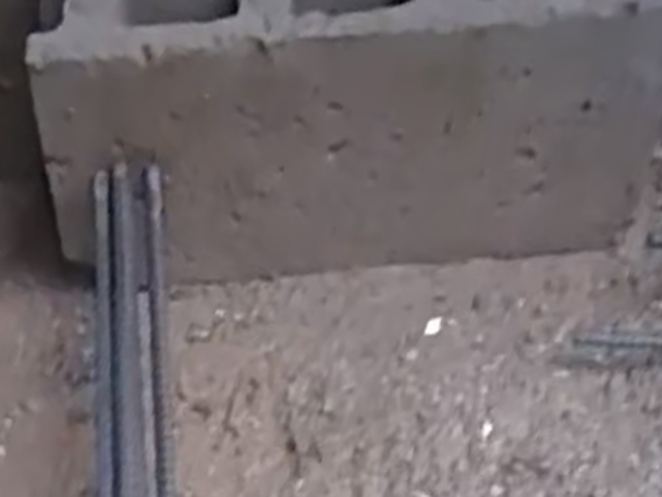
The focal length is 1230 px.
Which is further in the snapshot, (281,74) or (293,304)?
(293,304)

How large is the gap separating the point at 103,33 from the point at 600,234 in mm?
354

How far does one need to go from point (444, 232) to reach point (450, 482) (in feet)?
0.597

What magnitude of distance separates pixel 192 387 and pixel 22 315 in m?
0.131

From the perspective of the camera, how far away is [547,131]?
2.499ft

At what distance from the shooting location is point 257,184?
0.772 meters

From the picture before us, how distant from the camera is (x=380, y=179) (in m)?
0.785

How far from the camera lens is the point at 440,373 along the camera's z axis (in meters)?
0.766

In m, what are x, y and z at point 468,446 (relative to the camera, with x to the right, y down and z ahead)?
(0.081, 0.117, 0.730)

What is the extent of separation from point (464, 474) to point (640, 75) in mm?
256

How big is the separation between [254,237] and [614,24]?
10.20 inches

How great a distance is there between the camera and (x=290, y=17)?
27.96 inches

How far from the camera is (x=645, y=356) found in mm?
768

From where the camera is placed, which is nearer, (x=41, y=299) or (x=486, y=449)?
(x=486, y=449)

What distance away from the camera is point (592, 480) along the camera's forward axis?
71.0 cm

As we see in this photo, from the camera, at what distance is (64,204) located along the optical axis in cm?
76.8

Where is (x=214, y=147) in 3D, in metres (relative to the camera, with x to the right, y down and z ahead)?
(-0.070, -0.061, 0.739)

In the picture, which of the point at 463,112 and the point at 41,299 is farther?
the point at 41,299

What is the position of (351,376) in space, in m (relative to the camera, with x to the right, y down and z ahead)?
(0.013, 0.080, 0.774)

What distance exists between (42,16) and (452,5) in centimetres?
23.8

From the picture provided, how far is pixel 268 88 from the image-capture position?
0.716m
